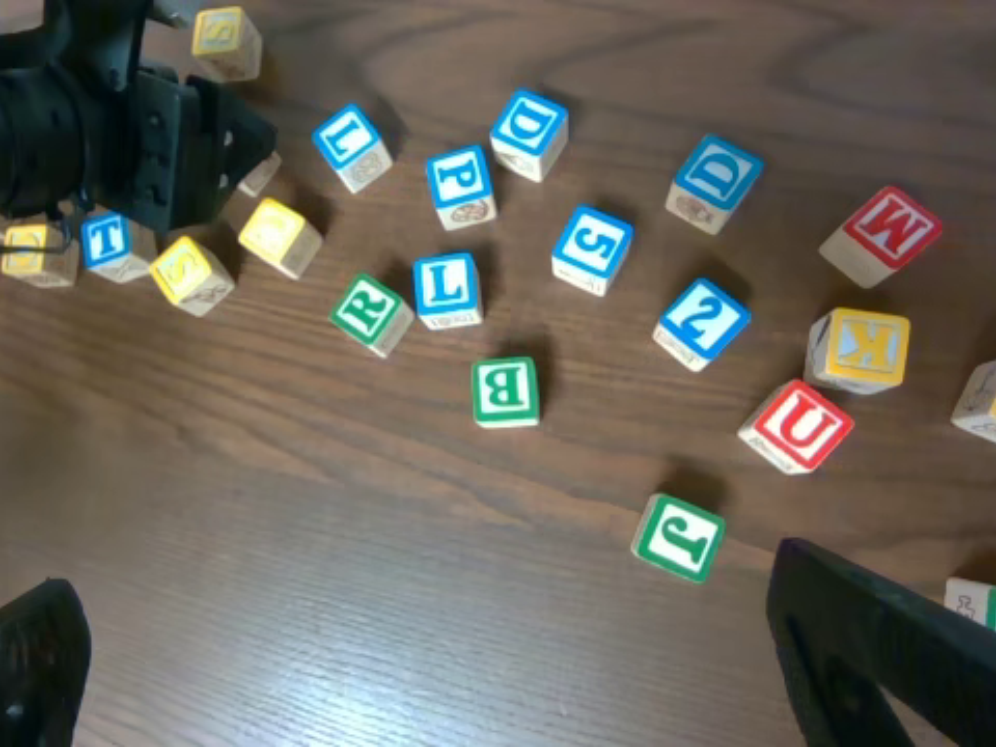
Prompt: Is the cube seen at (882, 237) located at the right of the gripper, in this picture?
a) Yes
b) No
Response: a

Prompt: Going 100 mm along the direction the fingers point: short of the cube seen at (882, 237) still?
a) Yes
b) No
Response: a

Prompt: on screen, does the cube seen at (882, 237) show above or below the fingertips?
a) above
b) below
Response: a

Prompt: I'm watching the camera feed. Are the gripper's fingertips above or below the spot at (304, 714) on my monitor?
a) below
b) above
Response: b

